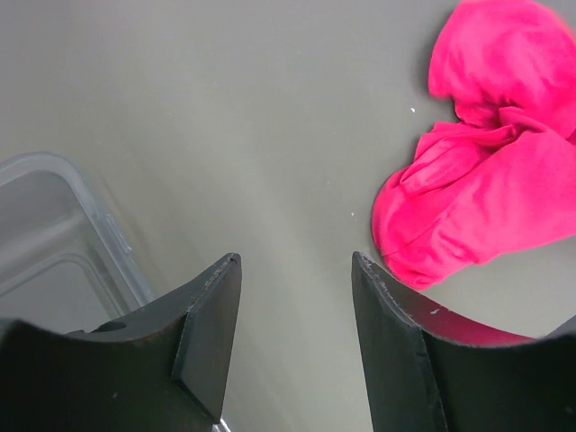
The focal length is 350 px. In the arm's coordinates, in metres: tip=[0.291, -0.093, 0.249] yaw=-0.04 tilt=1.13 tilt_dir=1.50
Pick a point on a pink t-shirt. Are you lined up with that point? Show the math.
Pink t-shirt: pixel (486, 180)
Where the gripper would land if lowered vertically: (280, 290)
Gap right in the image ~ 0.207 m
Gap up in the image ~ 0.108 m
Image right, in the arm's axes = (cos(yaw), sin(yaw)) = (cos(-0.04), sin(-0.04)) = (0.999, -0.040)
Image up, in the arm's axes = (-sin(yaw), cos(yaw)) = (0.040, 0.999)
Move = gap right * image right + gap up * image up = 0.207 * (0.999, -0.040) + 0.108 * (0.040, 0.999) = (0.211, 0.100) m
New position = tip + move = (0.291, -0.093) + (0.211, 0.100) = (0.502, 0.007) m
Length of the move = sqrt(0.211**2 + 0.100**2) = 0.233 m
Lined up (within 0.02 m)? 0.233 >= 0.02, so no
